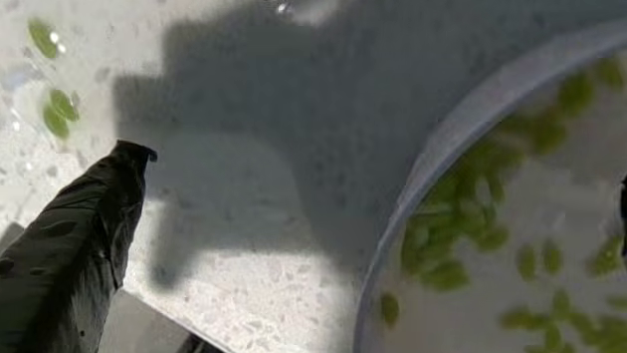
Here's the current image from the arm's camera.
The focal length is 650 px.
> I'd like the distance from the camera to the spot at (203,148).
15.7cm.
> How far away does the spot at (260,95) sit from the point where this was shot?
15.2cm.
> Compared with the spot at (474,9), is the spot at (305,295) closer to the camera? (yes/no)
No.
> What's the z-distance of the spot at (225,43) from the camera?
14.7cm.
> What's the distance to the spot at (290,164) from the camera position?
15.9cm.
